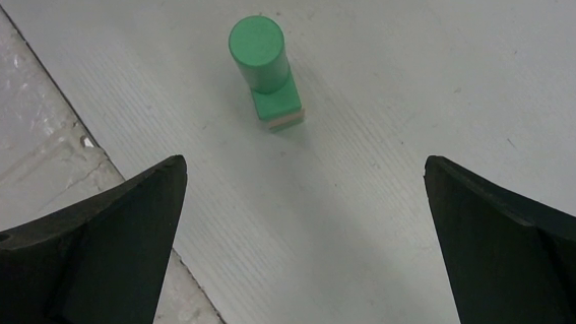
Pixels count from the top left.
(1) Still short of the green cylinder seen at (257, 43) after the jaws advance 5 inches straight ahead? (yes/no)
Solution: No
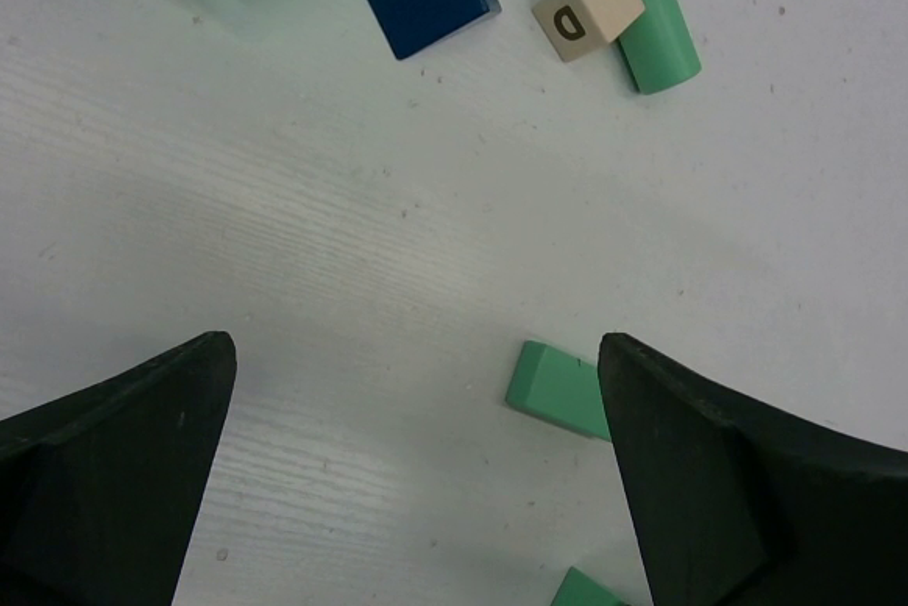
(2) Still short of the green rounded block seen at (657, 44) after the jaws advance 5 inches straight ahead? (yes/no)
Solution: Yes
